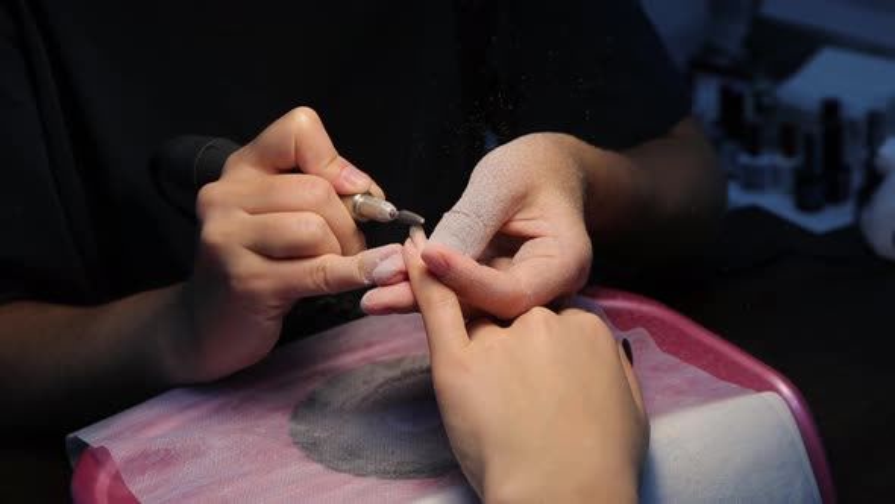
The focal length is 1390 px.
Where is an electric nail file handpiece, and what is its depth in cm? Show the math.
Pixel: (210, 163)
Edges: (152, 160), (422, 217)
Size in the image = √((422 - 152)² + (217 - 160)²) = 276 px
Physical size ≈ 13.7 cm
Distance from the camera = focal length · physical size / size in the image = 1390 · 13.7 / 276 = 69.0 cm
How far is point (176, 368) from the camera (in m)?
0.73
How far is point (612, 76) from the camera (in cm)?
79.9
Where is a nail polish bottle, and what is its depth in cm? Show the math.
Pixel: (835, 154)
Edges: (829, 99), (838, 202)
Size in the image = √((838 - 829)² + (202 - 99)²) = 103 px
Physical size ≈ 7.4 cm
Distance from the camera = focal length · physical size / size in the image = 1390 · 7.4 / 103 = 99.9 cm
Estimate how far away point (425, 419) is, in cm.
65.1
